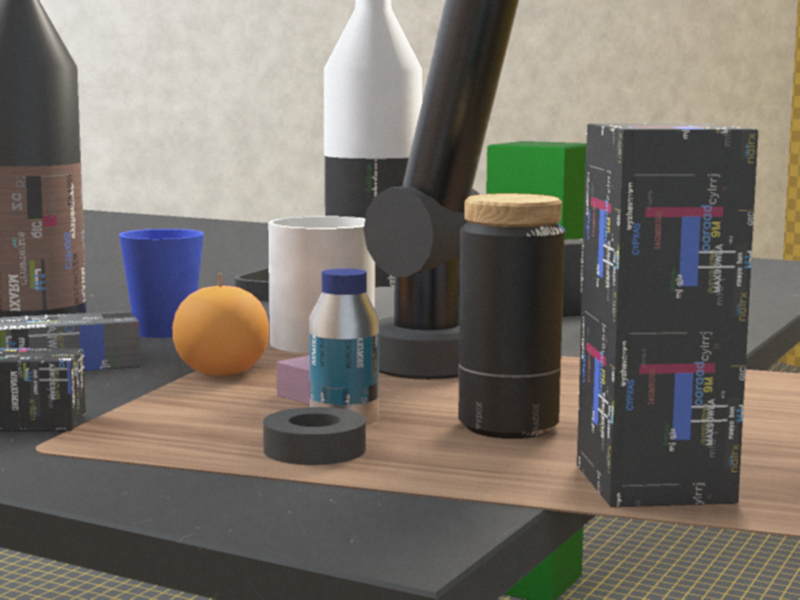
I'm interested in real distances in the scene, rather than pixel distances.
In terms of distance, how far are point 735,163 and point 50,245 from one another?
584 millimetres

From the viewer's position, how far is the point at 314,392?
851mm

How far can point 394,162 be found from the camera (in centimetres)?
114.3

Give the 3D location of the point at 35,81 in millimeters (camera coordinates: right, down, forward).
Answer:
(-284, -170, 1009)

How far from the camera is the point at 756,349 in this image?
1102 millimetres

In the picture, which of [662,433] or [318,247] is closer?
[662,433]

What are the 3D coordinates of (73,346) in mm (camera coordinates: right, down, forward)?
(-252, 36, 996)

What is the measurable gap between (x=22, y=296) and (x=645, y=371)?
55.8cm

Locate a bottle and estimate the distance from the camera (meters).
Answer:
[344, 345], 0.835 meters

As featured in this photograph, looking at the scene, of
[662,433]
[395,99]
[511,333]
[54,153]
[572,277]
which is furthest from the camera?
[572,277]

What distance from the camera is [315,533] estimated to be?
654mm

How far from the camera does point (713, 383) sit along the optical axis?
2.247 feet

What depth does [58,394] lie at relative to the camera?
82.6 cm

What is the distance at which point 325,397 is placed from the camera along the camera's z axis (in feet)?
2.770

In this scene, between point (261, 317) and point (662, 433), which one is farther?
point (261, 317)

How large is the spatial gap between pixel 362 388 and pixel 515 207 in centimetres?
15.8

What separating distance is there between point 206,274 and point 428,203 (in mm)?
582

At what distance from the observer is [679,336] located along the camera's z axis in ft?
2.225
